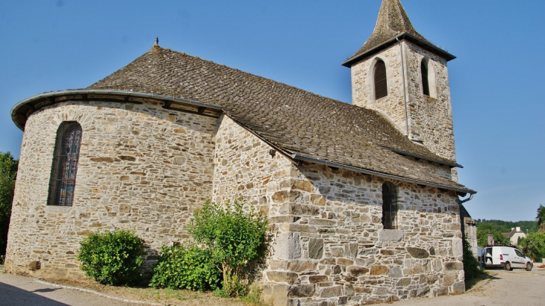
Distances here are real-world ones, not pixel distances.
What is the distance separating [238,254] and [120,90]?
194 inches

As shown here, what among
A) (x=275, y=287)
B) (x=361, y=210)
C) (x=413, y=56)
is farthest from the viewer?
(x=413, y=56)

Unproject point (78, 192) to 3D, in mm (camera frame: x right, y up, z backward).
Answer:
(-4695, -946, -9336)

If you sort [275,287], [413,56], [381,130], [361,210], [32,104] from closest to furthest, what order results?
[275,287], [361,210], [32,104], [381,130], [413,56]

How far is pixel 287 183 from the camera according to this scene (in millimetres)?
7977

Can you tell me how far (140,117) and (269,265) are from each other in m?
5.00

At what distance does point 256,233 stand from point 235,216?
74 centimetres

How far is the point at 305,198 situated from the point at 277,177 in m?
0.75

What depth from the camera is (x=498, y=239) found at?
49.4 meters

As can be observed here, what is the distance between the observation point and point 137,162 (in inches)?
378

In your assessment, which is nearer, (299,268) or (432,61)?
(299,268)

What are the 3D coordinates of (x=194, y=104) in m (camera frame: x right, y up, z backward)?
(-2.01, 1.26, -9.98)

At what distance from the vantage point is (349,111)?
15539mm

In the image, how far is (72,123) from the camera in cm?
1007

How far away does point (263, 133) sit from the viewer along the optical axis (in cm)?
896

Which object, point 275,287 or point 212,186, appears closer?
point 275,287

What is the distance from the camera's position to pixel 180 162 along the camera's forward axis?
397 inches

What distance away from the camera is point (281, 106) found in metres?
12.5

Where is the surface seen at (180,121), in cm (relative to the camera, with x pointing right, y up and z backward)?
(-245, 84, -1027)

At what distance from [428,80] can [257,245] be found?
1389cm

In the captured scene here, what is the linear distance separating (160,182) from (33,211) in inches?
126

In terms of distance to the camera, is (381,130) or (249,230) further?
(381,130)

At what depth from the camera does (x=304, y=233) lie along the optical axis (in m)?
7.89
